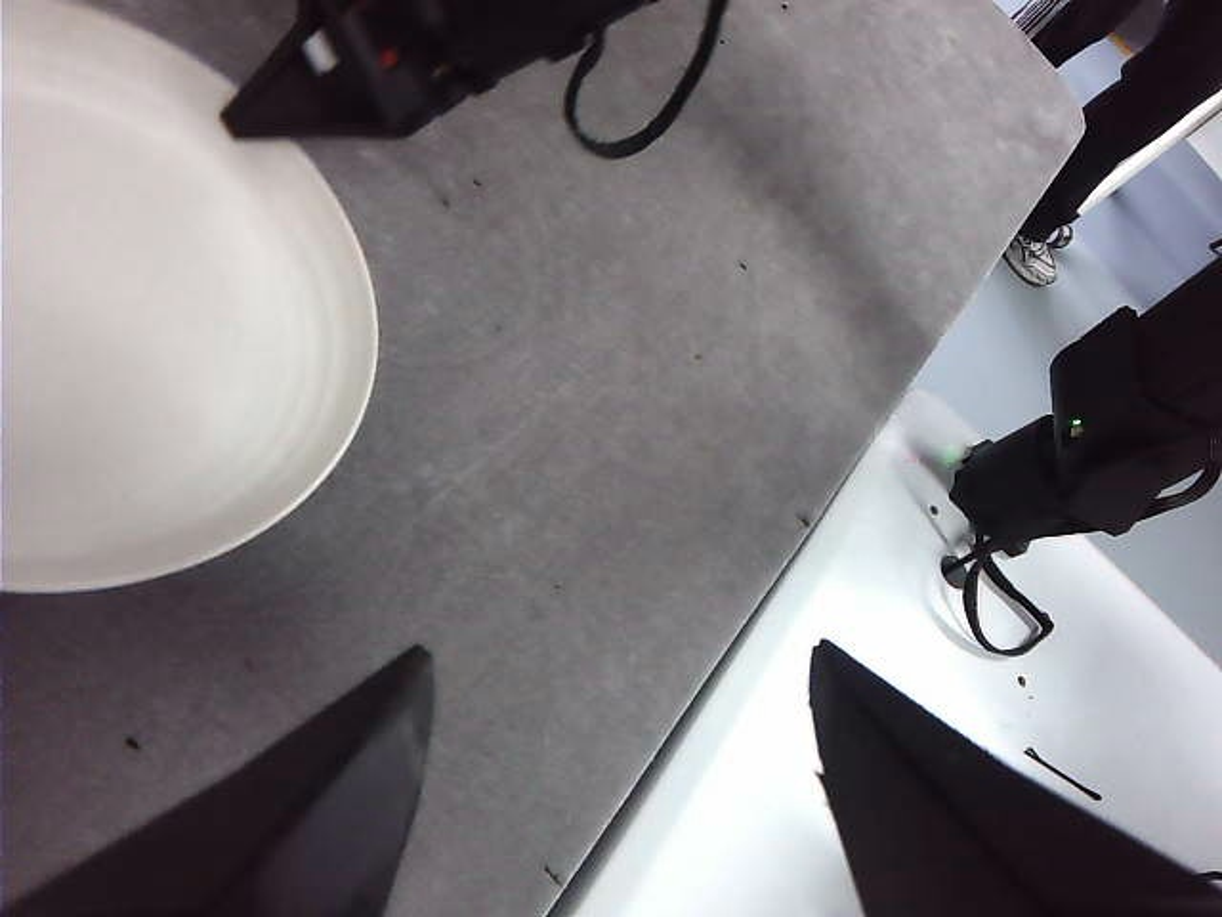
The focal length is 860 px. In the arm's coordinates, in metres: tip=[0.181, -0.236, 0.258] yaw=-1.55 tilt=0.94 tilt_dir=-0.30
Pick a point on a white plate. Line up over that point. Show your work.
White plate: pixel (155, 308)
Spot straight below the gripper: (365, 843)
Offset right in the image ≈ -0.108 m
Offset up in the image ≈ 0.168 m
Image right, in the arm's axes = (cos(yaw), sin(yaw)) = (cos(-1.55), sin(-1.55)) = (0.021, -1.000)
Image up, in the arm's axes = (-sin(yaw), cos(yaw)) = (1.000, 0.021)
Move = offset right · image right + offset up · image up = -0.108 · (0.021, -1.000) + 0.168 · (1.000, 0.021) = (0.166, 0.112) m
New position = tip + move = (0.181, -0.236) + (0.166, 0.112) = (0.347, -0.124) m
Distance to move = √(0.166² + 0.112²) = 0.200 m
Lined up already (within 0.02 m)? 0.200 ≥ 0.02, so no
